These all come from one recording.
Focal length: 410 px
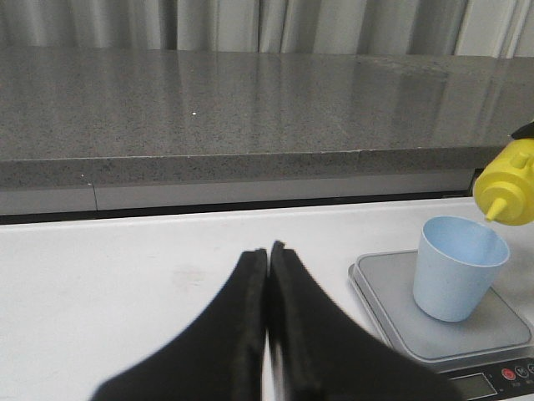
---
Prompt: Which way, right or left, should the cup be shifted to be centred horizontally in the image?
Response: left

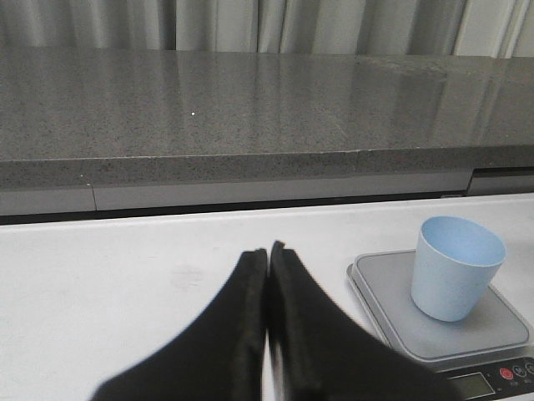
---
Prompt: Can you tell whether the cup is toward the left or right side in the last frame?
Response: right

